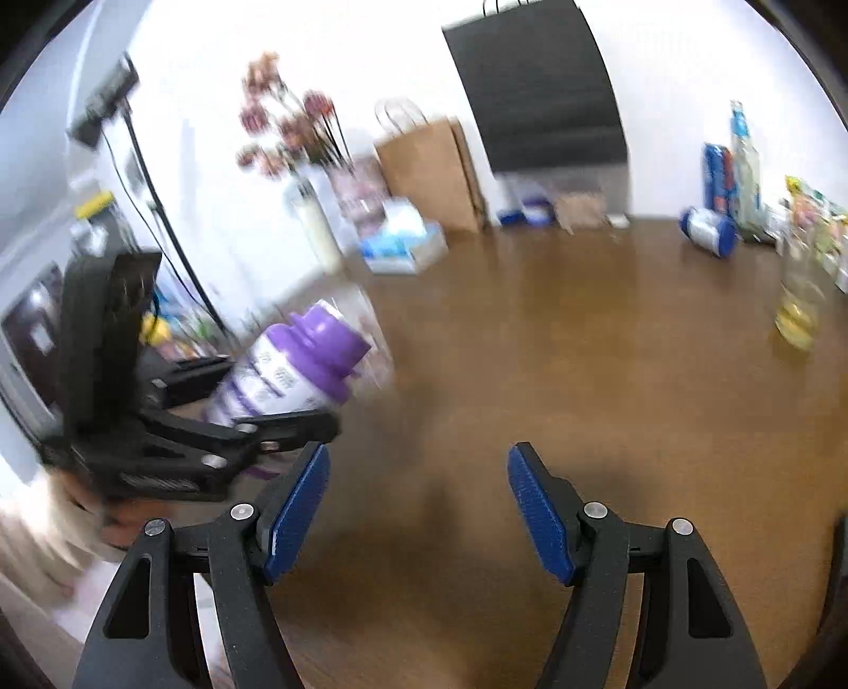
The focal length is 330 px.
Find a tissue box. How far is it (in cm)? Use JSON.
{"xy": [384, 252], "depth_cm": 58.4}
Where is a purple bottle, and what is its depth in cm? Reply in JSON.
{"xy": [298, 364], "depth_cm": 14.2}
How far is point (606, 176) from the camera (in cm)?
49.8
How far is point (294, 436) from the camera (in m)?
0.14
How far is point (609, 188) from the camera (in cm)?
51.1
